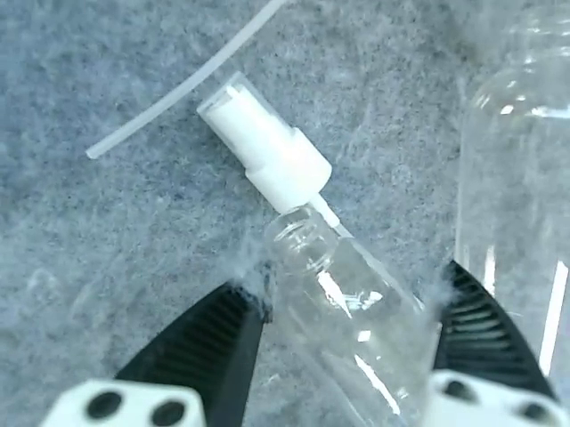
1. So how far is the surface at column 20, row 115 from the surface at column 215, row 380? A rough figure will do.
About 10 cm.
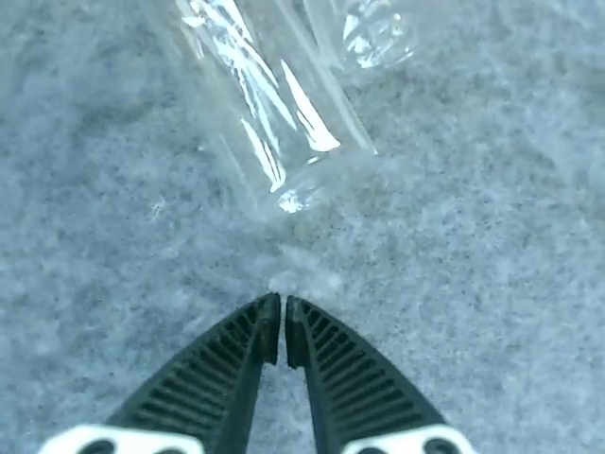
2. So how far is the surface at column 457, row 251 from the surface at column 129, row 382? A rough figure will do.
About 11 cm.
